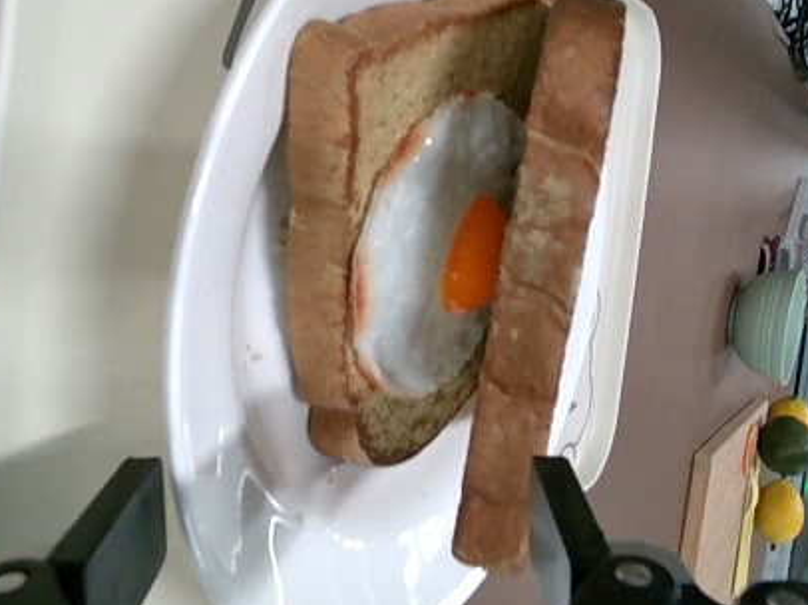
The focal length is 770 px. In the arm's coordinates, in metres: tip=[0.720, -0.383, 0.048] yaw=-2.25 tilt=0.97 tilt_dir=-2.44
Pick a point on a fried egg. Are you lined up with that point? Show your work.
Fried egg: at (440, 235)
Where the gripper would land if lowered straight down: (244, 441)
Offset right in the picture ~ 0.054 m
Offset up in the picture ~ 0.040 m
Picture right, in the arm's axes = (cos(yaw), sin(yaw)) = (cos(-2.25), sin(-2.25)) = (-0.628, -0.778)
Picture up, in the arm's axes = (-sin(yaw), cos(yaw)) = (0.778, -0.628)
Move = offset right * picture right + offset up * picture up = 0.054 * (-0.628, -0.778) + 0.040 * (0.778, -0.628) = (-0.003, -0.067) m
Target = tip + move = (0.720, -0.383) + (-0.003, -0.067) = (0.717, -0.450) m
Distance to move = sqrt((-0.003)**2 + (-0.067)**2) = 0.067 m
Lined up (within 0.02 m)? 0.067 >= 0.02, so no
